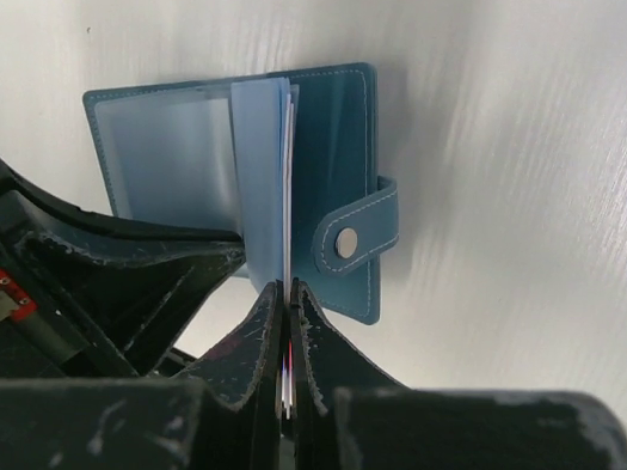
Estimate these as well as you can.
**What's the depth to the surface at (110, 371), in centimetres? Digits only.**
18.4

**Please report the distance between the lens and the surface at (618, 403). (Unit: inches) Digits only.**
7.5

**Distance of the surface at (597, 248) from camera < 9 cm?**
No.

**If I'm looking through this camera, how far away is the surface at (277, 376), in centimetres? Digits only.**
7.8

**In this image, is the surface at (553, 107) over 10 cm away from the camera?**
Yes.

